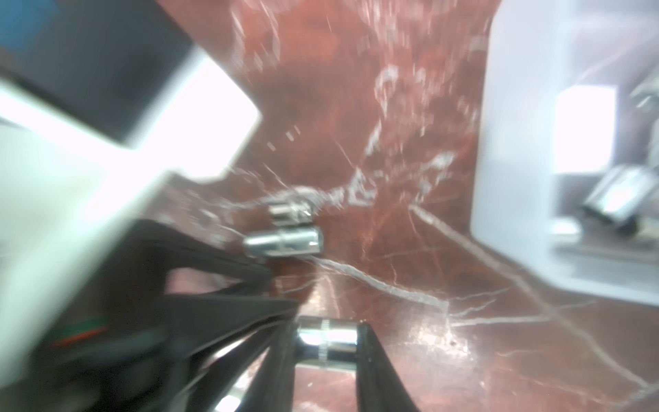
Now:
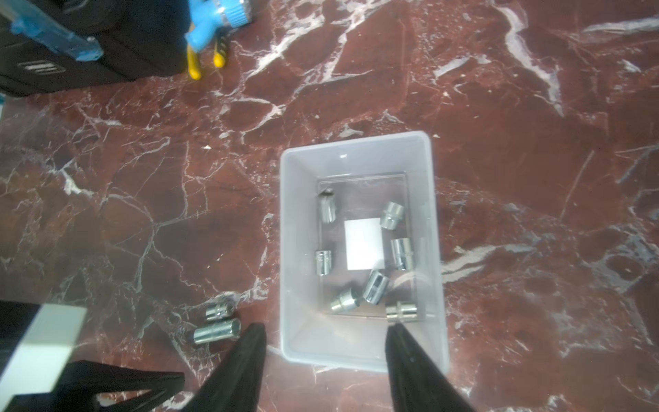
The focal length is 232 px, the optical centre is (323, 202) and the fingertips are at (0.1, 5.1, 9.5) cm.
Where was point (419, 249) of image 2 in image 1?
out of view
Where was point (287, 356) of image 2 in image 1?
[559, 280]
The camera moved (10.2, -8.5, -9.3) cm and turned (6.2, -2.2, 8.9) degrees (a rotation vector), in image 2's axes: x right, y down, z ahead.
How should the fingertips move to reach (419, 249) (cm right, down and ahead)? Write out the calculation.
In image 1: out of view, so can't triangulate
Estimated depth: about 20.1 cm
Right of the camera: about 8.4 cm
Down from the camera: about 3.7 cm
Offset = (right, down, depth) - fingertips = (8.4, 3.7, 20.1) - (0.1, 5.1, 9.5) = (8.3, -1.4, 10.6) cm
Is that point where the fingertips would close? no
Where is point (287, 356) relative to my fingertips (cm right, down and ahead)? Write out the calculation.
In image 1: (559, 280)
Lens distortion: small
Corrected for the turn = (559, 280) rotated by (-6.2, 2.2, -8.9) degrees = (599, 271)
Disparity in x = 599 - 287 = 312 px
Pixels from centre = 599 - 323 = 276 px
Depth = (focal length * move right - pixels from centre * move ahead) / disparity = (232 * 10.2 - 276 * (-9.3)) / 312 = (2366.4 - (-2566.8)) / 312 = 4933.2 / 312 = 15.8 cm
Right of the camera: about -2.5 cm
Down from the camera: about 9.8 cm
Offset = (right, down, depth) - fingertips = (-2.5, 9.8, 15.8) - (0.1, 5.1, 9.5) = (-2.6, 4.7, 6.3) cm
Is that point where the fingertips would close? no
